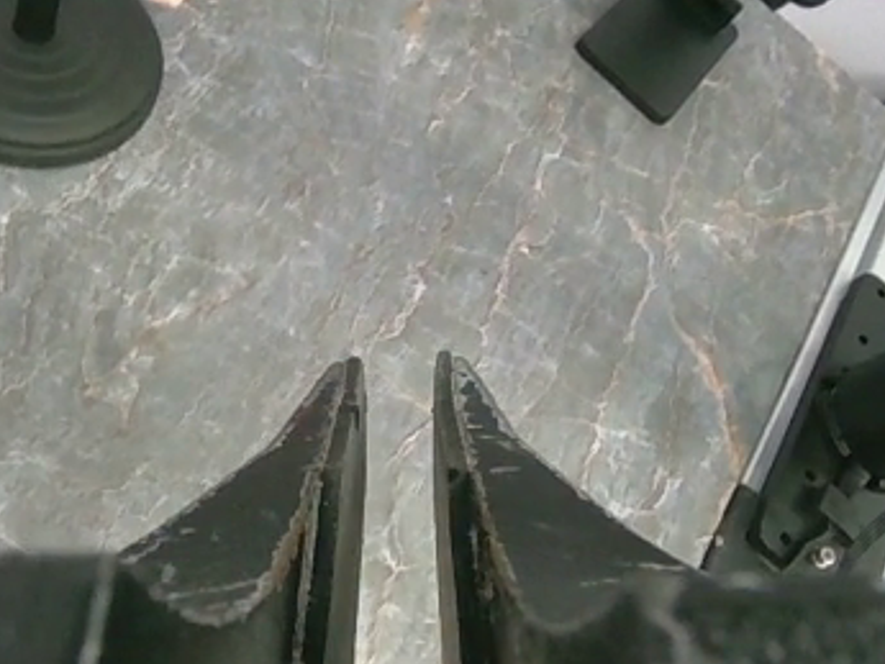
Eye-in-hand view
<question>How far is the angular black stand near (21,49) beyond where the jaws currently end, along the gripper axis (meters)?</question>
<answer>Approx. 0.254 m.</answer>
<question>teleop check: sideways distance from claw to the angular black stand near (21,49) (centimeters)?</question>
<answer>Roughly 16.0 cm to the left for the angular black stand near (21,49).</answer>
